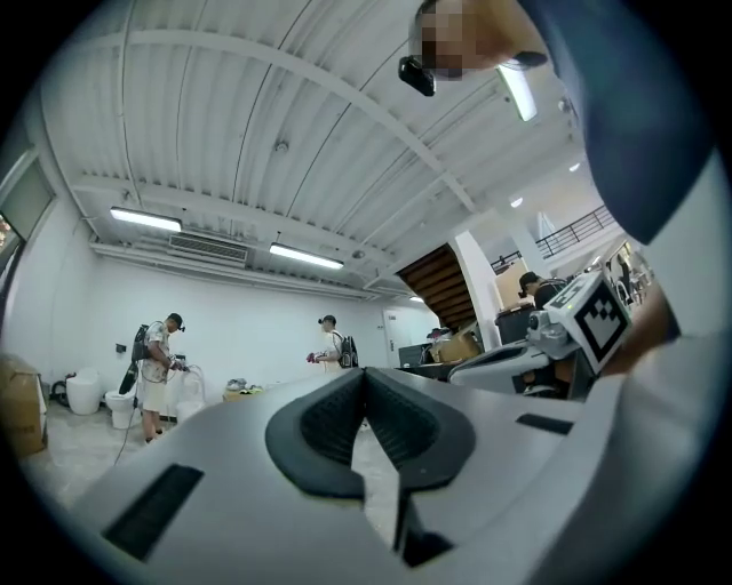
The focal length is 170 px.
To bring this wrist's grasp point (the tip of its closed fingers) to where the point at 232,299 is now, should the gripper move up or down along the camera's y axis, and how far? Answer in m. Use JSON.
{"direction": "down", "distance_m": 0.185}

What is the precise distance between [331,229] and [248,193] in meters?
1.171

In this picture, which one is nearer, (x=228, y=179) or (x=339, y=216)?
(x=228, y=179)

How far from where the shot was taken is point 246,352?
246.5cm

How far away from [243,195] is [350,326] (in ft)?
10.578

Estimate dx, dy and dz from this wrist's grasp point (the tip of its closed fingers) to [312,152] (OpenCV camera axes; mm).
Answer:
(-487, -1325, 1242)

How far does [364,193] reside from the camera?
1892 mm

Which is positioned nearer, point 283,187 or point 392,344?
point 283,187

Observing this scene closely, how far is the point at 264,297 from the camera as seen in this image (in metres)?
2.983

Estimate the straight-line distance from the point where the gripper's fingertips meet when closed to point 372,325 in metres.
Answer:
4.332

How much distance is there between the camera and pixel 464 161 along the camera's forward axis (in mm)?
1415

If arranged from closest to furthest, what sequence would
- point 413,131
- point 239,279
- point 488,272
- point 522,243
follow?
point 413,131, point 522,243, point 239,279, point 488,272

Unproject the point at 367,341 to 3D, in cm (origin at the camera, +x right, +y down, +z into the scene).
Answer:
(10.2, 133.0, 406.0)

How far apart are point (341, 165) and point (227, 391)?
10.510ft

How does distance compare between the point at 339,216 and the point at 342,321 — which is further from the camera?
the point at 342,321

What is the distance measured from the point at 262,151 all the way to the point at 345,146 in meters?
0.792

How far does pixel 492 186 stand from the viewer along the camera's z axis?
70.39 inches

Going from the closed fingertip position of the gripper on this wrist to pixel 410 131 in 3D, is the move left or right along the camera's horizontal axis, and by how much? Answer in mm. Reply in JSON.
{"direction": "right", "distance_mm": 407}

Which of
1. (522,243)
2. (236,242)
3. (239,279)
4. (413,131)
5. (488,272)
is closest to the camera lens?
(413,131)

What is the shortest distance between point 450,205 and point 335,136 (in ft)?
5.631

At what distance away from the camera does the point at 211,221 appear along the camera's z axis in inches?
70.54

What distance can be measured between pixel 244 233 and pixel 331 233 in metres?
1.299

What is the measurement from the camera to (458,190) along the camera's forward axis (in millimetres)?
1697

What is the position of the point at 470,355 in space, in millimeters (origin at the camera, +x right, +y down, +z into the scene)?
(1344, 875, 1870)

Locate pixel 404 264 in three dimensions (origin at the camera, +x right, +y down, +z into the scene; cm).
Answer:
(74.4, -40.3, 307.1)

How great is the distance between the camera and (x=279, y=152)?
125.6cm

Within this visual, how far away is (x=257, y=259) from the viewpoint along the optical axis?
2807 millimetres
